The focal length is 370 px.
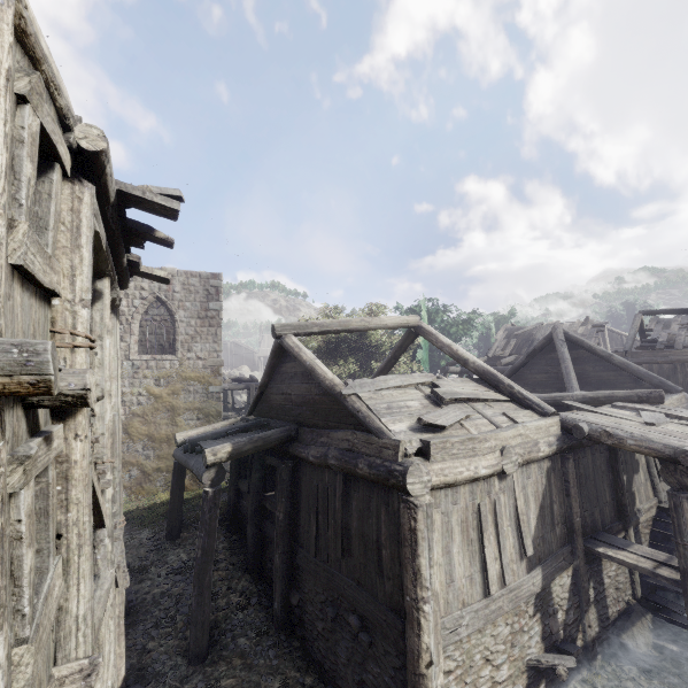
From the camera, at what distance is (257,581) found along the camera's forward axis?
10561mm

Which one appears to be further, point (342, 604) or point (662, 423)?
point (662, 423)

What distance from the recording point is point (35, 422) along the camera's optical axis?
10.2 ft

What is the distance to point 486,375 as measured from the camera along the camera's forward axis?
33.3 ft

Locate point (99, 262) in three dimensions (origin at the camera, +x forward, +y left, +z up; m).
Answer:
(5.58, 3.64, 1.21)

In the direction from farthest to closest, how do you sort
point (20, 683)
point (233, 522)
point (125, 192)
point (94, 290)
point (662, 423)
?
1. point (233, 522)
2. point (662, 423)
3. point (94, 290)
4. point (125, 192)
5. point (20, 683)

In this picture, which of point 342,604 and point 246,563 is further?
point 246,563

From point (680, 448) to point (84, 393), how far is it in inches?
379

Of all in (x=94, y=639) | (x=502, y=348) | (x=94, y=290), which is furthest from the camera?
(x=502, y=348)

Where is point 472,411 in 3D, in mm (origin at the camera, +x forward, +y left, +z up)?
(8254, -2931, -1550)

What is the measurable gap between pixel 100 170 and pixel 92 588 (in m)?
4.60

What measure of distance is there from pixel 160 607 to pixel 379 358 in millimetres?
23552

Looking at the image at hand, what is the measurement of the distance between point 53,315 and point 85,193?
1477mm

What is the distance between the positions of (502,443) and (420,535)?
289 cm

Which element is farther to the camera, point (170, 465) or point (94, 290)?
point (170, 465)

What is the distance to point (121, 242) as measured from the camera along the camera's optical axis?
6.32 metres

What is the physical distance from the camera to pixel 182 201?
6004 millimetres

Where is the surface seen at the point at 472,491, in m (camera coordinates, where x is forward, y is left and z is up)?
(6.89, -2.46, -2.81)

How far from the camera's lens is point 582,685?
7.61 m

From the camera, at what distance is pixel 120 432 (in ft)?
26.3

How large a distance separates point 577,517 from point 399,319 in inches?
277

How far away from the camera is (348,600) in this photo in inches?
282

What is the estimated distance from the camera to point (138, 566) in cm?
1107
